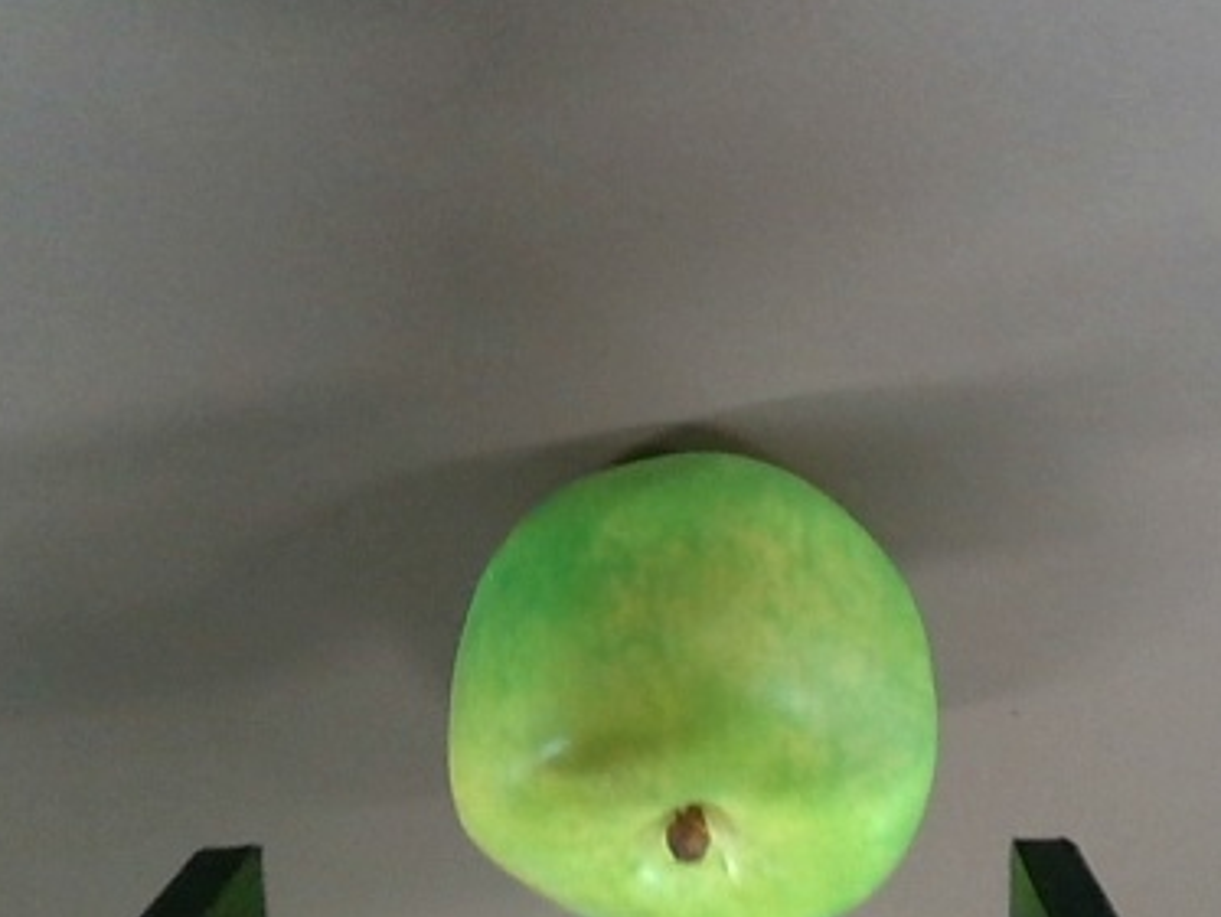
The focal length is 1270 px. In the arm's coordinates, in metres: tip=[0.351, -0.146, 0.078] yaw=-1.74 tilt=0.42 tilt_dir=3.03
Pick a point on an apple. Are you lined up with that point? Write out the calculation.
Apple: pixel (693, 703)
Going straight down, the gripper lands at: (641, 751)
Offset right in the image ~ 0.008 m
Offset up in the image ~ 0.006 m
Image right, in the arm's axes = (cos(yaw), sin(yaw)) = (cos(-1.74), sin(-1.74)) = (-0.168, -0.986)
Image up, in the arm's axes = (-sin(yaw), cos(yaw)) = (0.986, -0.168)
Move = offset right * image right + offset up * image up = 0.008 * (-0.168, -0.986) + 0.006 * (0.986, -0.168) = (0.005, -0.009) m
Target = tip + move = (0.351, -0.146) + (0.005, -0.009) = (0.356, -0.155) m
Length of the move = sqrt(0.005**2 + (-0.009)**2) = 0.010 m
Lined up (within 0.02 m)? 0.010 < 0.02, so yes
